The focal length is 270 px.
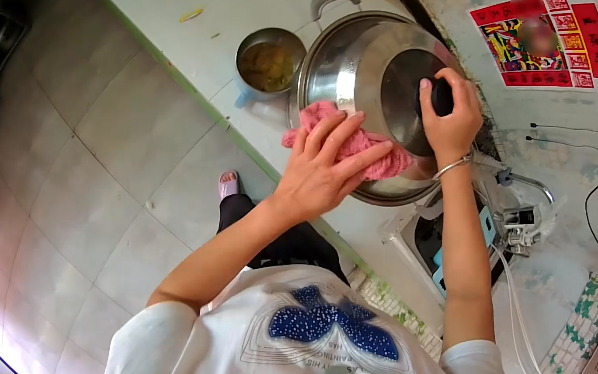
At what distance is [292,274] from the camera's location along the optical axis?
41.1cm

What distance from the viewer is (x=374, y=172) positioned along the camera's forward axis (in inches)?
12.84

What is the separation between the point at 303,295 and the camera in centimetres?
30.4

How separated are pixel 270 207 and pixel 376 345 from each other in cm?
20.8

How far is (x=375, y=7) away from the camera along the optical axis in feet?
1.907

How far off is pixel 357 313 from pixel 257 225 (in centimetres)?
16.4

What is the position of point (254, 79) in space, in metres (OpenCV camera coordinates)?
(-0.089, -0.212, 0.497)

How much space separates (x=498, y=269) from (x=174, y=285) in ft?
3.988

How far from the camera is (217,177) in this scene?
126.0 centimetres

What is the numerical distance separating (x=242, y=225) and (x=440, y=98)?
0.295 m

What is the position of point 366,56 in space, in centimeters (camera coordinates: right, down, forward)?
(8.1, -16.7, 30.7)

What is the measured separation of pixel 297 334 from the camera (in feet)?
0.782

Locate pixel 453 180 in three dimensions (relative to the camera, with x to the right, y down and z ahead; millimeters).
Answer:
(204, -13, 318)

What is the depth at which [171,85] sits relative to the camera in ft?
3.704

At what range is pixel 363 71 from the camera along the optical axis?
1.013ft

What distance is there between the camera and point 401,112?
0.517 m

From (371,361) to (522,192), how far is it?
2.230 ft

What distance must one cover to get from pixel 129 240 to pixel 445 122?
4.819 feet
